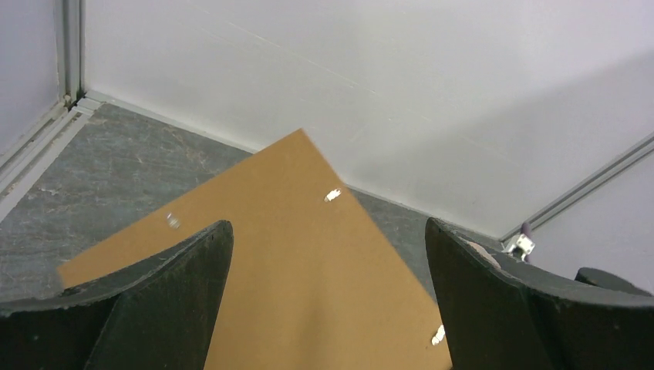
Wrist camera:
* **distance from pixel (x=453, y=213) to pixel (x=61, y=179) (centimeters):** 89.7
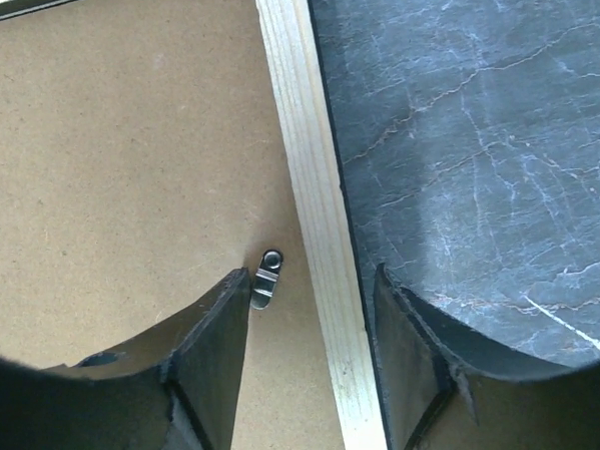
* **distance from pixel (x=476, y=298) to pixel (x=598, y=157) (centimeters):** 6.2
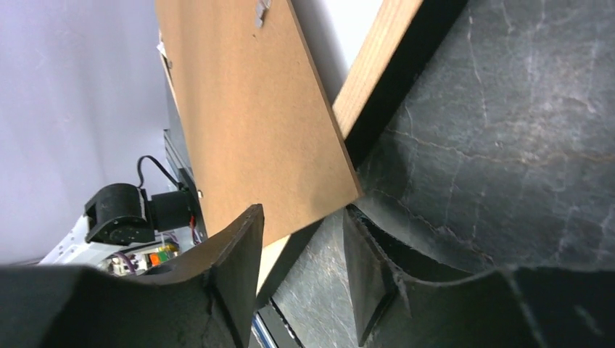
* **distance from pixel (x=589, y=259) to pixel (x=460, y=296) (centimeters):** 7.1
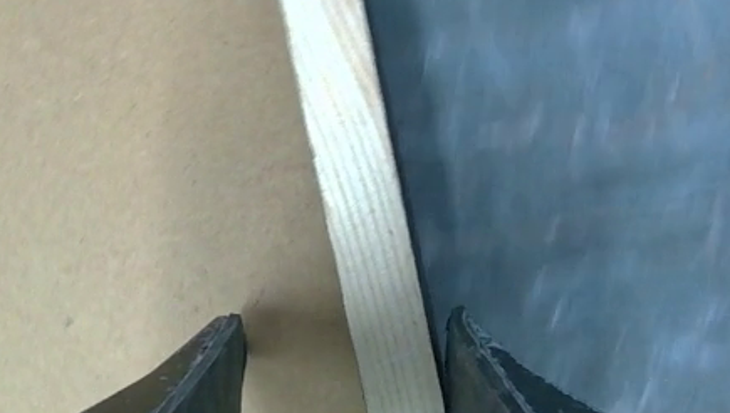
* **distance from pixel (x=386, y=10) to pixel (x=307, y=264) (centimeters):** 5.7
